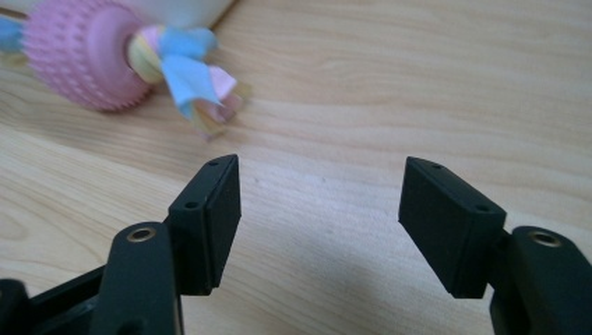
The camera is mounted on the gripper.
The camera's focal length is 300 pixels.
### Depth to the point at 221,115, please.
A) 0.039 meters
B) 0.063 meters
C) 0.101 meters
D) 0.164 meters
D

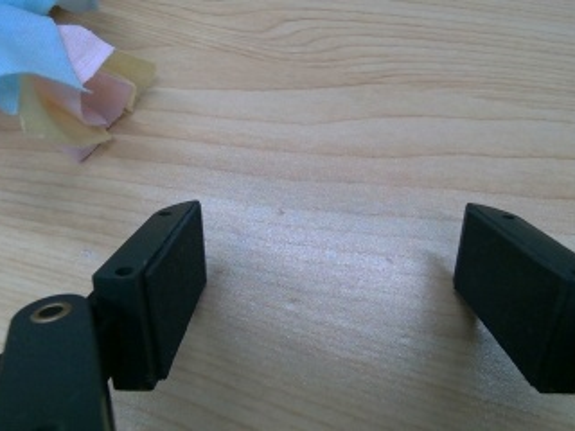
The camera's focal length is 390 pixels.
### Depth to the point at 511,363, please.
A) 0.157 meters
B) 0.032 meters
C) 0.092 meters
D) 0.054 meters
C

